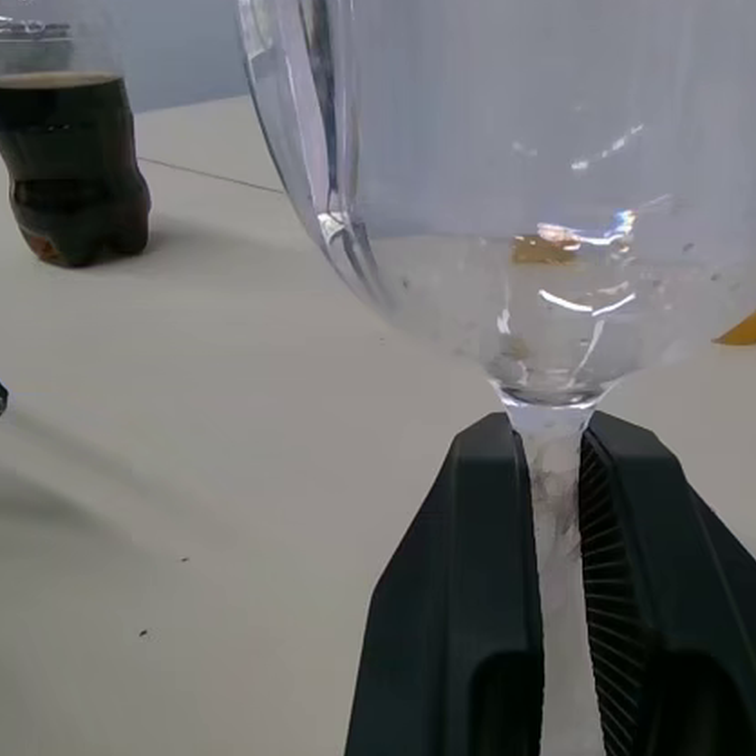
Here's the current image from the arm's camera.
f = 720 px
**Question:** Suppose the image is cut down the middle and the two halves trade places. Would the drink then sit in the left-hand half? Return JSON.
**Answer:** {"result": "no"}

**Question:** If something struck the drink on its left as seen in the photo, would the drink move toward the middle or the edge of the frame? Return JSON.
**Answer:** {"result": "the middle"}

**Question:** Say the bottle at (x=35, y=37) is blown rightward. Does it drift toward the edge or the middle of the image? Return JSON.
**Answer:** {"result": "the middle"}

